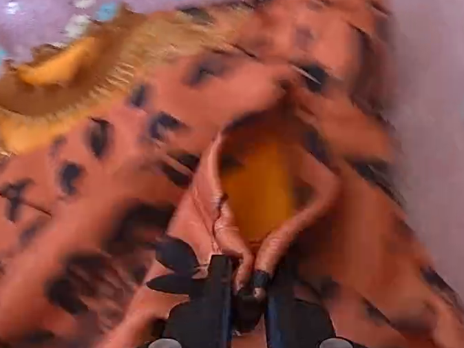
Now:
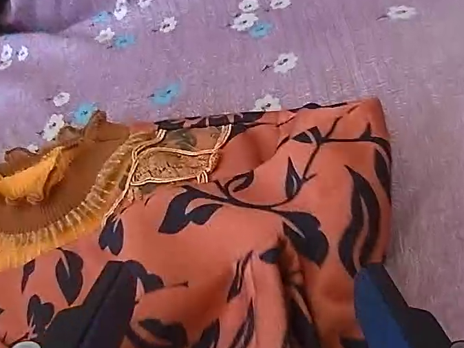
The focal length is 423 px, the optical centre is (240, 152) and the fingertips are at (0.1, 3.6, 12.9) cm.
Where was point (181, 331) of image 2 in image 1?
[200, 159]
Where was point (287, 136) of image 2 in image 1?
[298, 8]
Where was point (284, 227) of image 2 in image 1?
[296, 72]
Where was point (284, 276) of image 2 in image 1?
[297, 108]
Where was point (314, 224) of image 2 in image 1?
[323, 69]
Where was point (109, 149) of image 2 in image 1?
[134, 33]
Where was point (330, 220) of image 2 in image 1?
[337, 65]
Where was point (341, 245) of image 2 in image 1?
[346, 84]
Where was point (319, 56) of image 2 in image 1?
out of view
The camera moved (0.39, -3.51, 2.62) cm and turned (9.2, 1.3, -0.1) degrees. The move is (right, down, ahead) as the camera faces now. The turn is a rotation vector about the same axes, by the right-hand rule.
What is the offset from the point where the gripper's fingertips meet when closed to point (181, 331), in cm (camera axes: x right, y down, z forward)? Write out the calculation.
Same point in image 1: (200, 159)
Lens distortion: too large to triangulate
Depth: about 14.6 cm
Right of the camera: about -2.2 cm
Down from the camera: about 6.6 cm
Offset = (right, down, depth) - fingertips = (-2.2, 6.6, 14.6) - (0.1, 3.6, 12.9) = (-2.3, 3.0, 1.7) cm
Is that point where the fingertips would close? no
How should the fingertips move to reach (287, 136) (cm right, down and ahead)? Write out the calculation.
Same point in image 1: (298, 8)
Lens distortion: too large to triangulate
Depth: about 20.9 cm
Right of the camera = (x - centre x) * depth / focal length = (287 - 240) * 20.9 / 423 = 2.3 cm
Down from the camera = (y - centre y) * depth / focal length = (136 - 152) * 20.9 / 423 = -0.8 cm
Offset = (right, down, depth) - fingertips = (2.3, -0.8, 20.9) - (0.1, 3.6, 12.9) = (2.2, -4.4, 8.0) cm
Is that point where the fingertips would close? no
